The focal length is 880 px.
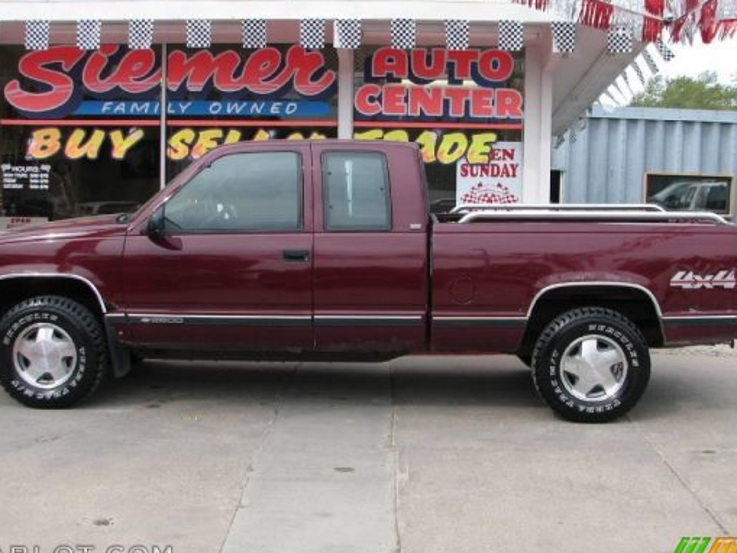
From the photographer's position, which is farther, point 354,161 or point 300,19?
point 300,19

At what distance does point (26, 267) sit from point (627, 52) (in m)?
6.00

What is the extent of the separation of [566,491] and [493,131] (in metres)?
5.62

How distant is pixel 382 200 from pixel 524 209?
4.04ft

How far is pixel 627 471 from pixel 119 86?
23.3 ft

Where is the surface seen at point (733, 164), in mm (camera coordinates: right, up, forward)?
(8061, 2482, 19580)

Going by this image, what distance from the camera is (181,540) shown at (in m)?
4.10

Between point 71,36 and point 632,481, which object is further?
point 71,36

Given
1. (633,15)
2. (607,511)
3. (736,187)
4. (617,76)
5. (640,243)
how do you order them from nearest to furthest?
(607,511) < (640,243) < (633,15) < (617,76) < (736,187)

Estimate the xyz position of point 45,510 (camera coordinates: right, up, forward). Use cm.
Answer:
(-162, -117, 442)

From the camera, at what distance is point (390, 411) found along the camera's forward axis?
641 cm

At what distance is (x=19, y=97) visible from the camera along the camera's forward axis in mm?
9898

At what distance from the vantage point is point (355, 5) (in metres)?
8.89

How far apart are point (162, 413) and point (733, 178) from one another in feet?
47.8

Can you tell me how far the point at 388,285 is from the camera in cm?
594

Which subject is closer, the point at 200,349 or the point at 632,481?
the point at 632,481

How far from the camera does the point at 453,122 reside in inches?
382

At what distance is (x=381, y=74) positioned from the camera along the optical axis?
9.68 metres

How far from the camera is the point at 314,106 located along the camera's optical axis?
9.75m

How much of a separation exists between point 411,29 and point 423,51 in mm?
941

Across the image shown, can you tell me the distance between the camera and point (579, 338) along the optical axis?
19.6ft

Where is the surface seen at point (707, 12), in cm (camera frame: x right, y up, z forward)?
(250, 195, 651)

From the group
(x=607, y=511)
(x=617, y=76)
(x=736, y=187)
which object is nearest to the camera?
(x=607, y=511)
